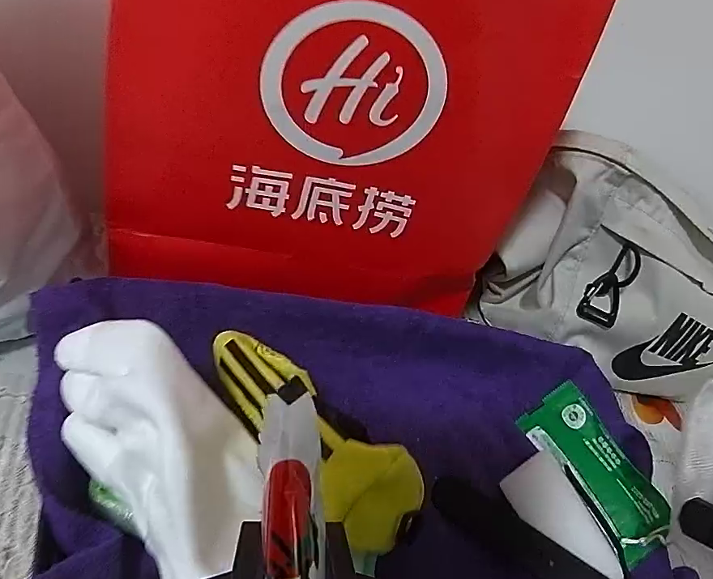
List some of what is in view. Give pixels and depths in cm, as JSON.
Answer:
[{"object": "smooth white glove", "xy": [143, 432], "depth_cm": 14.6}, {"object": "black strap", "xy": [531, 552], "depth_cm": 20.9}, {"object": "fuzzy purple towel", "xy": [458, 367], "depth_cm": 31.2}, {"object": "green foil sachet", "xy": [592, 474], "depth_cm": 26.9}, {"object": "stiff red paper bag", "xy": [338, 92], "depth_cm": 21.8}]

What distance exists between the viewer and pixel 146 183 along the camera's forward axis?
0.236m

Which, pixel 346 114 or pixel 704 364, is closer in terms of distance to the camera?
pixel 346 114

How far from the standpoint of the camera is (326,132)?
231 mm

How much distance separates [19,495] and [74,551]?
0.182ft

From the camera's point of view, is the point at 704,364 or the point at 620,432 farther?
the point at 704,364

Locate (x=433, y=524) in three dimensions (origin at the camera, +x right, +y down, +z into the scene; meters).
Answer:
(0.042, 0.116, 0.230)

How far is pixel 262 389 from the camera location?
0.617ft

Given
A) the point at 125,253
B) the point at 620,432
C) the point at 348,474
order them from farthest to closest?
the point at 620,432 → the point at 125,253 → the point at 348,474

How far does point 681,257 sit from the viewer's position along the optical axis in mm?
322

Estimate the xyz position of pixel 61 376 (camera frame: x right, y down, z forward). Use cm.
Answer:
(-12.9, 3.3, 18.8)

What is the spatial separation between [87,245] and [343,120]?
16.4cm

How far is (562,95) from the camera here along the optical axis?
9.14 inches

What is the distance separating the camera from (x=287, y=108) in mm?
221

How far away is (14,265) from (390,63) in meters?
0.204

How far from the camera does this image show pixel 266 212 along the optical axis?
255mm

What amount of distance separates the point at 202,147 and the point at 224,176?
1.9cm

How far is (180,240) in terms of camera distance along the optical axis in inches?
10.26
